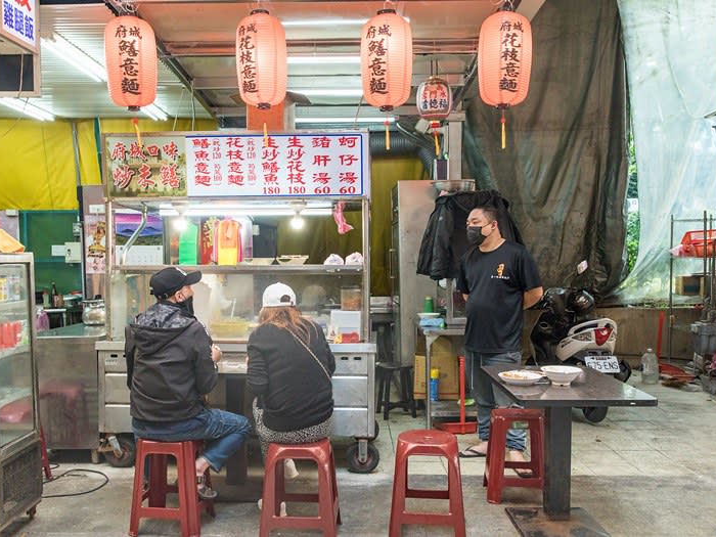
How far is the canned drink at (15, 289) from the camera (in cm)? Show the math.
Edge pixels: (13, 275), (15, 300)
True span ~ 17.6 cm
Span in pixels = sqrt((15 - 13)**2 + (300 - 275)**2) = 25 px
Focal length ~ 580 px
Depth = focal length * true span / span in pixels = 580 * 17.6 / 25 = 408.3 cm
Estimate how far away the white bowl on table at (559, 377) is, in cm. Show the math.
Edge pixels: (541, 371), (583, 371)
True span ~ 26.1 cm
Span in pixels = 583 - 541 = 42 px
Depth = focal length * true span / span in pixels = 580 * 26.1 / 42 = 360.4 cm
